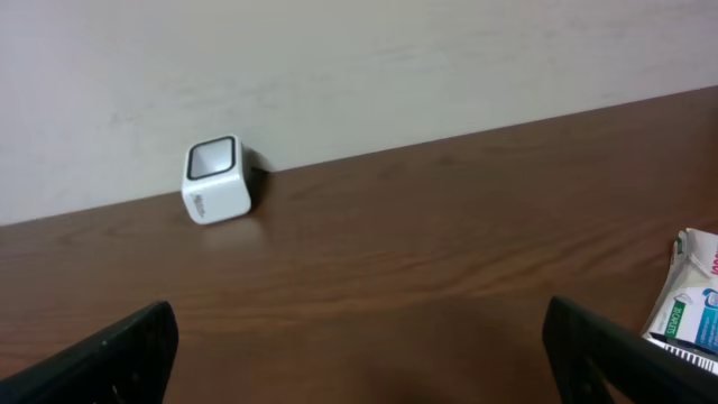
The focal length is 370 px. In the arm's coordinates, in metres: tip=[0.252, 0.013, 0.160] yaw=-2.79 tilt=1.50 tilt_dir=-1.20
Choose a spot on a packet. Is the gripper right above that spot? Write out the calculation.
Packet: at (681, 327)
Going straight down, the gripper lands: below the image
Offset right in the image ≈ 0.175 m
Offset up in the image ≈ 0.096 m
Image right, in the arm's axes = (cos(yaw), sin(yaw)) = (cos(-2.79), sin(-2.79)) = (-0.939, -0.344)
Image up, in the arm's axes = (-sin(yaw), cos(yaw)) = (0.344, -0.939)
Move = offset right * image right + offset up * image up = 0.175 * (-0.939, -0.344) + 0.096 * (0.344, -0.939) = (-0.131, -0.150) m
Target = tip + move = (0.252, 0.013) + (-0.131, -0.150) = (0.121, -0.137) m
Length of the move = sqrt((-0.131)^2 + (-0.150)^2) = 0.199 m
Lined up (within 0.02 m)? 0.199 >= 0.02, so no
